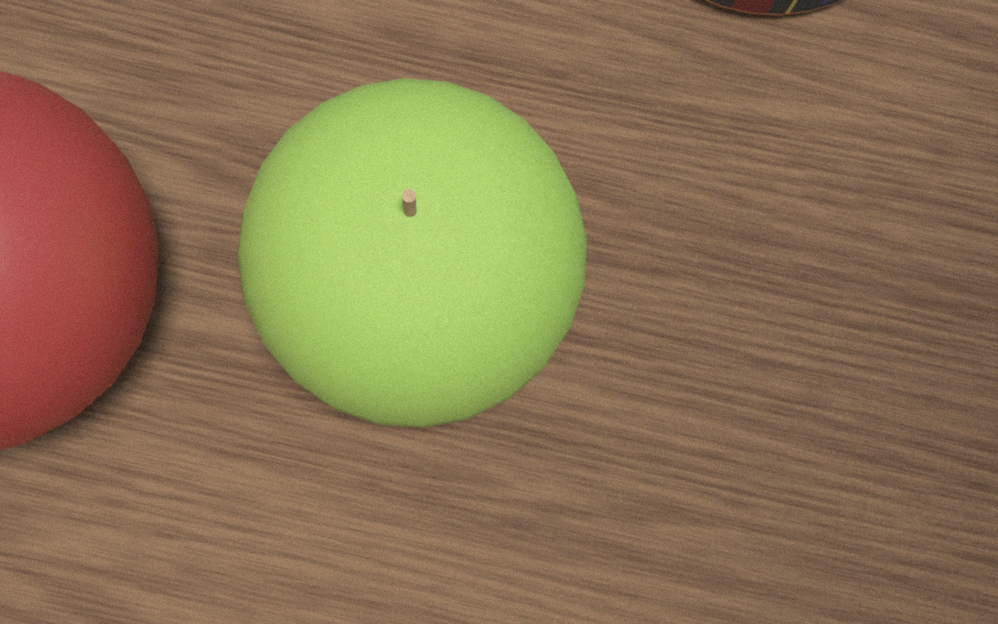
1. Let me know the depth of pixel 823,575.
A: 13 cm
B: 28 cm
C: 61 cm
B
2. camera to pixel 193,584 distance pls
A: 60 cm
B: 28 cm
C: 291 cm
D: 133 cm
B
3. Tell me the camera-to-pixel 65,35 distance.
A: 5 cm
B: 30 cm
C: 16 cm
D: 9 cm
B
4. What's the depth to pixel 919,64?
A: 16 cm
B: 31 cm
B
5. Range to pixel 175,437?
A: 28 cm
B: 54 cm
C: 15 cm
A
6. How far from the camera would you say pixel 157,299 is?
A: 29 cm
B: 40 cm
A
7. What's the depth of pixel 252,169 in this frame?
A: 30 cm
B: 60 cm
A
